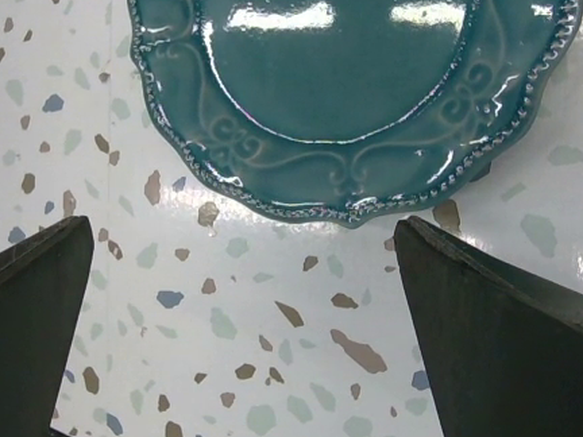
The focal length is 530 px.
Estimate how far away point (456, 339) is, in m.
0.106
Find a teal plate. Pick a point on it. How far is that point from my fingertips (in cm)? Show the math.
Where the fingertips would meet: pixel (240, 227), depth ≈ 14.9 cm
Teal plate: pixel (356, 3), depth ≈ 23.8 cm
Ahead = object depth - fingertip depth = 23.8 - 14.9 = 8.9 cm
Right of the fingertips ≈ 5.1 cm
Down from the fingertips ≈ -9.0 cm
Straight-line distance = sqrt(ahead^2 + right^2 + down^2) = sqrt(8.9^2 + 5.1^2 + (-9.0)^2) = 13.6 cm
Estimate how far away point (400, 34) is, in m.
0.230
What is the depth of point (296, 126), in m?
0.255
